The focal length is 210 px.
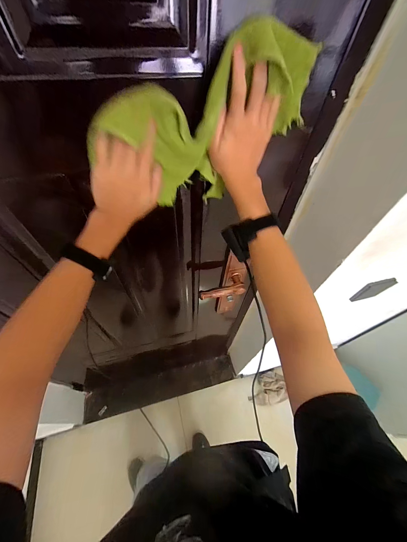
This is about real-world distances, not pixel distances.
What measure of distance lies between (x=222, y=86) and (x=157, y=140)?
4.10 inches

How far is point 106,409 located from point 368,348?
1.700 metres

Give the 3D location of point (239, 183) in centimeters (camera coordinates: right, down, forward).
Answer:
(5.4, -13.3, 32.4)

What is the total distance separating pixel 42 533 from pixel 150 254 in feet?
4.711

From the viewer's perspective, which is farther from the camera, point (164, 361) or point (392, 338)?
point (164, 361)

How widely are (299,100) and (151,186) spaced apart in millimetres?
242

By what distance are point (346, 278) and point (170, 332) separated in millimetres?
1117

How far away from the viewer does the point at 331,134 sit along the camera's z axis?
36.4 centimetres

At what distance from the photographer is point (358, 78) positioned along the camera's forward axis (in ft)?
0.992

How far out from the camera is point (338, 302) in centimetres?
135.9

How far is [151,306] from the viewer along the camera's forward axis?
4.269ft

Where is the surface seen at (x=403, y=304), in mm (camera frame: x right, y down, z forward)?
(931, 158, 991)

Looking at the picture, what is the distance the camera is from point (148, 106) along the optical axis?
259mm

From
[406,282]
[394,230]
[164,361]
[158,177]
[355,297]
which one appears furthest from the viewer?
[164,361]

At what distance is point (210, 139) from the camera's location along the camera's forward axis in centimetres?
29.5

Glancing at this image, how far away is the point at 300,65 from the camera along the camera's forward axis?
26.0cm

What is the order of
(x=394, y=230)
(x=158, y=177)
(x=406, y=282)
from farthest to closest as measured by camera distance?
(x=394, y=230)
(x=406, y=282)
(x=158, y=177)

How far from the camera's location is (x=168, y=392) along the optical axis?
4.697 feet

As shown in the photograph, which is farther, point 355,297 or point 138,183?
point 355,297

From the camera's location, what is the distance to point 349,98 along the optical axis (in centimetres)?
32.1

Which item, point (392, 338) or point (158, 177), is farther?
point (392, 338)

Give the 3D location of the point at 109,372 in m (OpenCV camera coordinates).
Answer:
(-0.588, 0.637, 1.338)

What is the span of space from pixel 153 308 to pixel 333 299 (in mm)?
1173
